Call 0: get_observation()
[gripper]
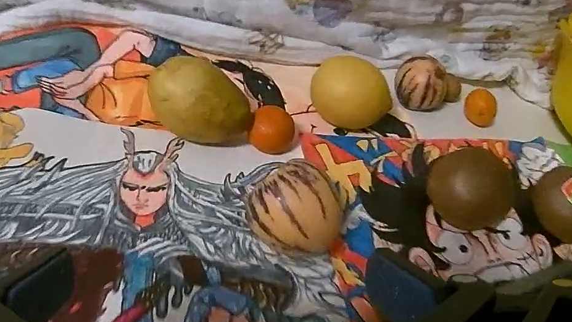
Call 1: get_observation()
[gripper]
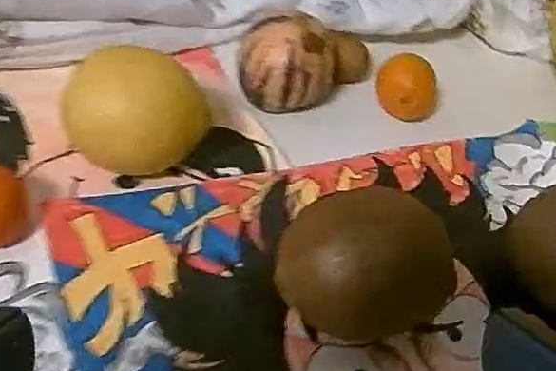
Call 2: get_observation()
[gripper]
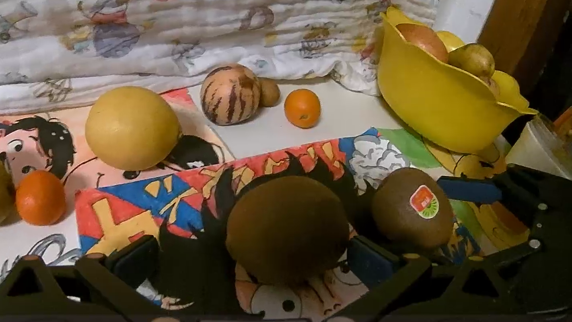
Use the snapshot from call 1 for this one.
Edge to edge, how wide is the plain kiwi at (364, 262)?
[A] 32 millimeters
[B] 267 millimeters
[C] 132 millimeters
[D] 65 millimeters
D
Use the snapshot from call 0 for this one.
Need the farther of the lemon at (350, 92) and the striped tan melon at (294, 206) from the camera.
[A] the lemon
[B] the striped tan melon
A
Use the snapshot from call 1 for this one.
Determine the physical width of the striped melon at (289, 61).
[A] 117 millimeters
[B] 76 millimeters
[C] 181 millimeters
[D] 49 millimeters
D
